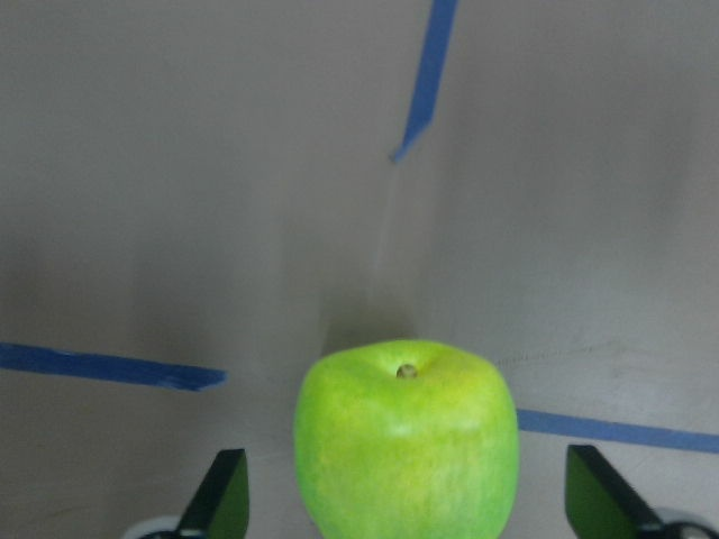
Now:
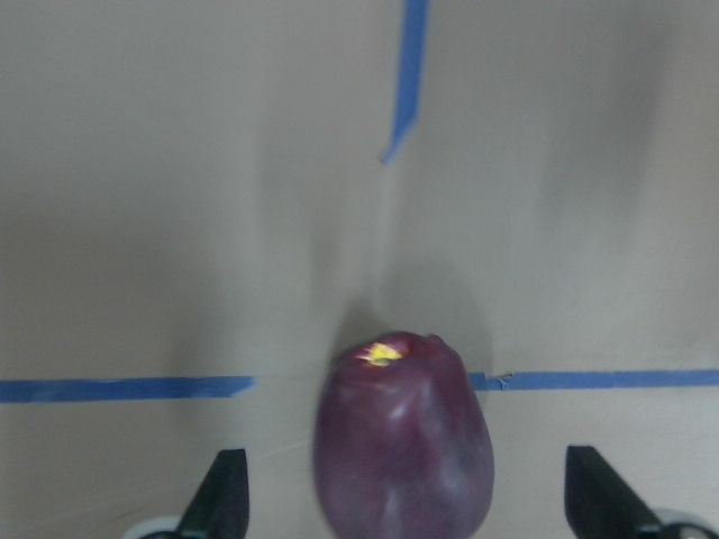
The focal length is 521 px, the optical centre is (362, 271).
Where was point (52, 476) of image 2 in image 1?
out of view
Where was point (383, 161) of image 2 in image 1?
[392, 159]
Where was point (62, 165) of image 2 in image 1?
[63, 115]
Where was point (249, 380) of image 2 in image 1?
[223, 374]
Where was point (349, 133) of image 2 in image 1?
[361, 126]
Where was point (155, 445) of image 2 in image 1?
[108, 434]
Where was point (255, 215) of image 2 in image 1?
[254, 195]
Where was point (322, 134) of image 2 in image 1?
[334, 123]
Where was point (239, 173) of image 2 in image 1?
[244, 150]
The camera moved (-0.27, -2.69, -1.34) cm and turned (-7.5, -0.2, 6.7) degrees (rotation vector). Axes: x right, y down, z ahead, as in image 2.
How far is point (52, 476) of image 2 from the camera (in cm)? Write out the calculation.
Same point in image 1: out of view, so can't triangulate
Depth: about 21.7 cm
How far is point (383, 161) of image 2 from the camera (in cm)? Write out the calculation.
Same point in image 1: (392, 159)
Lens distortion: small
With the camera's turn undone = (392, 159) rotated by (7.5, 0.2, -6.7) degrees = (377, 82)
Parallax in y = 82 - 161 = -79 px
Pixels from centre = 82 - 271 = -189 px
Depth = (focal length * move down - pixels from centre * move ahead) / parallax = (521 * (-2.69) - (-189) * (-1.34)) / (-79) = (-1401.49 - 253.26) / (-79) = -1654.75 / (-79) = 20.9 cm
